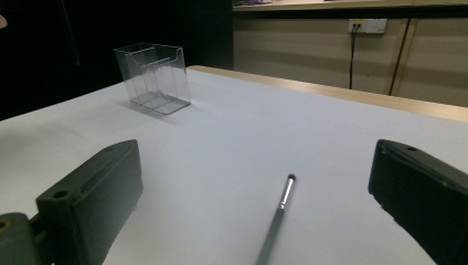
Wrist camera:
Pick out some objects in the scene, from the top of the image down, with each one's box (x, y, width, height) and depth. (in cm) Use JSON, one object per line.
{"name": "white power outlet", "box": [348, 19, 39, 14], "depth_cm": 123.7}
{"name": "black power cord", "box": [349, 24, 12, 65], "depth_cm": 126.9}
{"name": "clear acrylic holder", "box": [114, 43, 77, 71], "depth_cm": 37.1}

